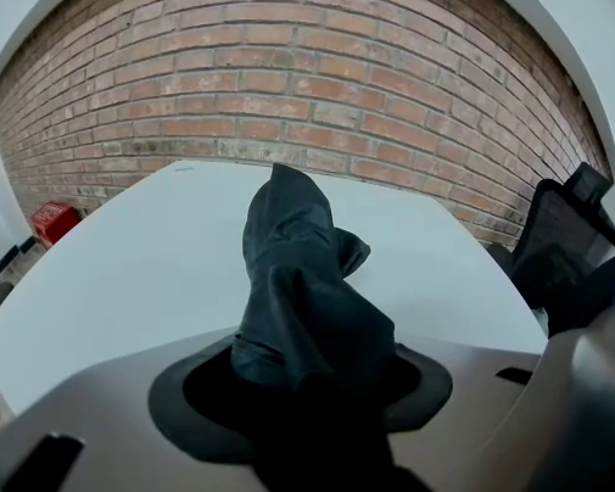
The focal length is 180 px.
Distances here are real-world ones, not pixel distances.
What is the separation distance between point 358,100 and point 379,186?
229mm

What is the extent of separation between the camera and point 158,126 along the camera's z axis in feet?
1.197

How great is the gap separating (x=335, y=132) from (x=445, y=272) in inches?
15.16

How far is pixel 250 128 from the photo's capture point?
0.395 meters

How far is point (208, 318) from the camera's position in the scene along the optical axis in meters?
0.151

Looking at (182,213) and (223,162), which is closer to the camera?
(182,213)

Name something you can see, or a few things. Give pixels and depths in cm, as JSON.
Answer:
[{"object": "brick wall", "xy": [297, 73], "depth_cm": 31.9}]

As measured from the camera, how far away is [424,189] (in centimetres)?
49.4

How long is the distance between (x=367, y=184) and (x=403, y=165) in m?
0.121

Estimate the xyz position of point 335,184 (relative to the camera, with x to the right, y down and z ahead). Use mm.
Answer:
(69, -150, 434)

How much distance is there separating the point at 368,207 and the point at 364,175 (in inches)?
6.33

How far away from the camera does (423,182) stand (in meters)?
0.480

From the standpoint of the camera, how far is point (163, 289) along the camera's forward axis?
6.34 inches

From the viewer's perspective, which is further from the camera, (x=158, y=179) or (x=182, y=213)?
(x=158, y=179)

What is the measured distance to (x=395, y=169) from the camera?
46.1 centimetres

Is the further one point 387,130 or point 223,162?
point 223,162

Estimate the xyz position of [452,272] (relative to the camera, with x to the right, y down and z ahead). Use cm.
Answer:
(23.0, 4.4, 25.1)

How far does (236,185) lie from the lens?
35.0 centimetres
